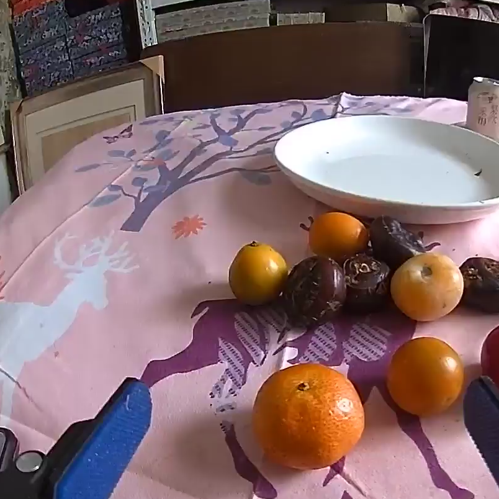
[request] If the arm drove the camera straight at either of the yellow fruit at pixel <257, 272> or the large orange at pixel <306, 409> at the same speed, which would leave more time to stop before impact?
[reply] The yellow fruit
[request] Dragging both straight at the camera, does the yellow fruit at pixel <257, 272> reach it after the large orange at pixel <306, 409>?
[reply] Yes
